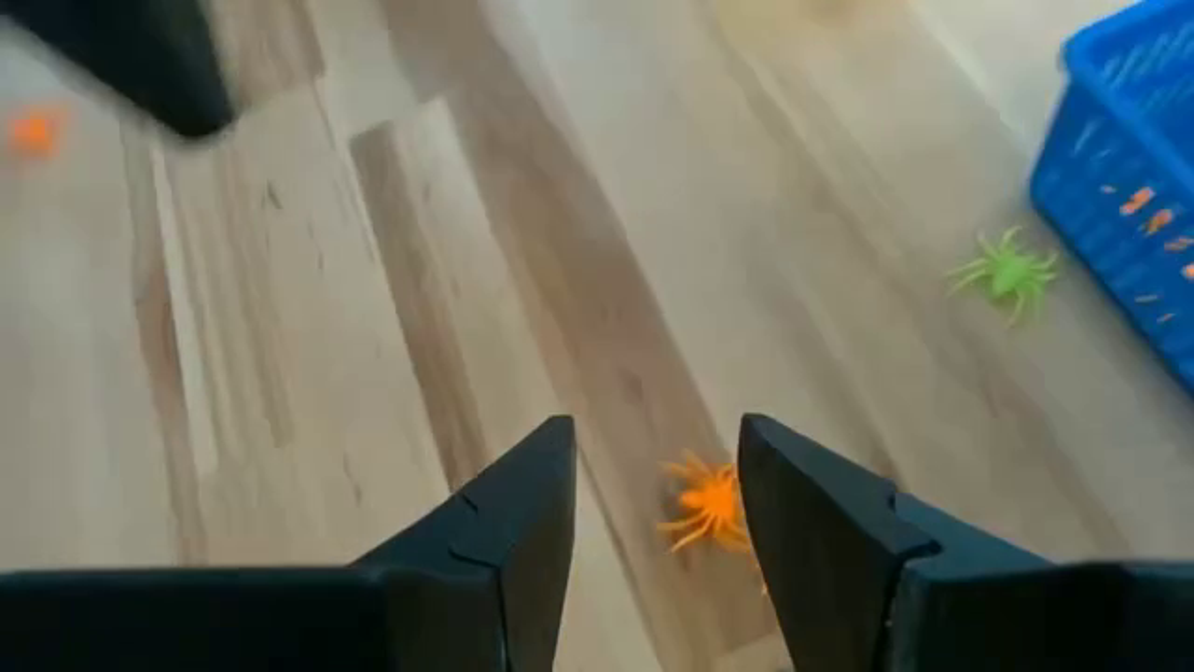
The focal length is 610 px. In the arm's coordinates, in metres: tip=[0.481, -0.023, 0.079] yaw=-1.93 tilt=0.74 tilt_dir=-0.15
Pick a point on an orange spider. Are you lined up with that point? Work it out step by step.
Orange spider: at (709, 504)
Where the gripper would land if it went straight down: (691, 492)
Offset right in the picture ≈ 0.006 m
Offset up in the picture ≈ -0.003 m
Picture right, in the arm's axes = (cos(yaw), sin(yaw)) = (cos(-1.93), sin(-1.93)) = (-0.352, -0.936)
Picture up, in the arm's axes = (-sin(yaw), cos(yaw)) = (0.936, -0.352)
Move = offset right × picture right + offset up × picture up = 0.006 × (-0.352, -0.936) + (-0.003) × (0.936, -0.352) = (-0.005, -0.005) m
Goal = tip + move = (0.481, -0.023) + (-0.005, -0.005) = (0.476, -0.028) m
Distance to move = √((-0.005)² + (-0.005)²) = 0.007 m
Lined up (within 0.02 m)? 0.007 < 0.02, so yes
